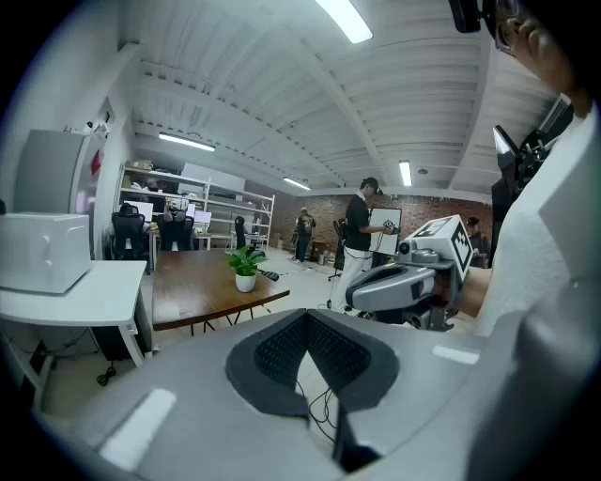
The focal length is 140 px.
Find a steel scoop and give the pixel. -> Steel scoop not found.
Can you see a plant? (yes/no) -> Yes.
